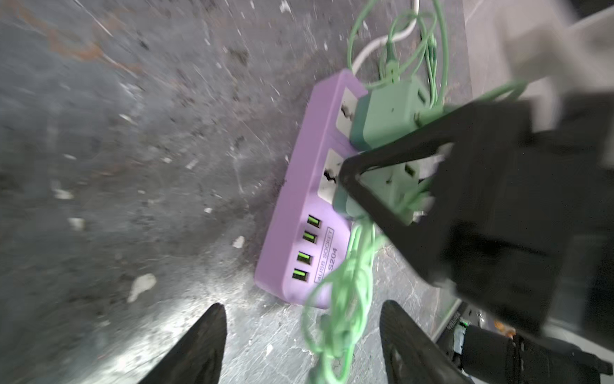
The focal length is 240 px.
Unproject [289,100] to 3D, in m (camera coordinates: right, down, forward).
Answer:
(-0.014, -0.066, 0.179)

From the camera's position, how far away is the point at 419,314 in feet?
0.993

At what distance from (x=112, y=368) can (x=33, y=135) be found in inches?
3.92

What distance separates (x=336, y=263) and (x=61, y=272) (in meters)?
0.138

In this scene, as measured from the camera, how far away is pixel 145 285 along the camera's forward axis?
11.7 cm

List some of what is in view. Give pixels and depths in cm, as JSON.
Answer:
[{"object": "purple strip", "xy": [284, 240], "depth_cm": 14.8}]

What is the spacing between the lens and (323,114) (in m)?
0.172

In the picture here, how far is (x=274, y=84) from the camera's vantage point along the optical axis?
0.170 meters

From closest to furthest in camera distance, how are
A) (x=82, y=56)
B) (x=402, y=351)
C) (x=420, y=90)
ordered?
(x=402, y=351)
(x=82, y=56)
(x=420, y=90)

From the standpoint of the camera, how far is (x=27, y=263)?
9.2 centimetres

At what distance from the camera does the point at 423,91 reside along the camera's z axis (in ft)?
0.516

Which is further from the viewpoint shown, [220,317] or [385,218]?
[385,218]

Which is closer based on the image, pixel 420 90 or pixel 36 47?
pixel 36 47

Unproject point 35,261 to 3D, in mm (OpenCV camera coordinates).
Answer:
(-108, 26, 93)

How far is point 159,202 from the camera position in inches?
4.77

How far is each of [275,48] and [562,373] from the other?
419 millimetres

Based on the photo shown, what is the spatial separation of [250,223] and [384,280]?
0.558 feet

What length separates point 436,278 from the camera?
0.085 m
